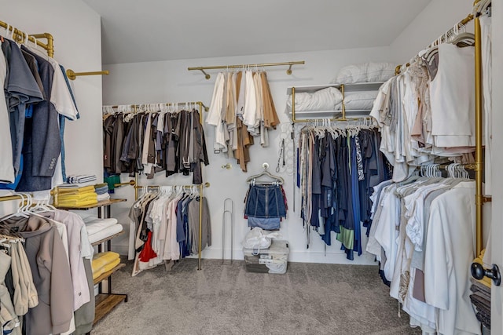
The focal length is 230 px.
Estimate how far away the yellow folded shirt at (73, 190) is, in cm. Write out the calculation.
Opposite edges: (57, 190), (94, 189)
Physical size ≈ 27.5 cm
Size in the image = √((94 − 57)² + (190 − 189)²) = 37 px
Depth = focal length × physical size ÷ size in the image = 230 × 27.5 ÷ 37 = 170.9 cm
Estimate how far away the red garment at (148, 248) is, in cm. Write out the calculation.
Opposite edges: (151, 231), (140, 261)
Physical size ≈ 36.4 cm
Size in the image = √((151 − 140)² + (261 − 231)²) = 32 px
Depth = focal length × physical size ÷ size in the image = 230 × 36.4 ÷ 32 = 261.6 cm
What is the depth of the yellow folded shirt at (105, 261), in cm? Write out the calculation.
Opposite edges: (92, 266), (118, 253)
Physical size ≈ 23.6 cm
Size in the image = √((118 − 92)² + (266 − 253)²) = 29 px
Depth = focal length × physical size ÷ size in the image = 230 × 23.6 ÷ 29 = 187.2 cm
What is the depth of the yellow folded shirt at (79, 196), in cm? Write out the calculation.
Opposite edges: (57, 197), (96, 195)
Physical size ≈ 28.5 cm
Size in the image = √((96 − 57)² + (197 − 195)²) = 39 px
Depth = focal length × physical size ÷ size in the image = 230 × 28.5 ÷ 39 = 168.1 cm
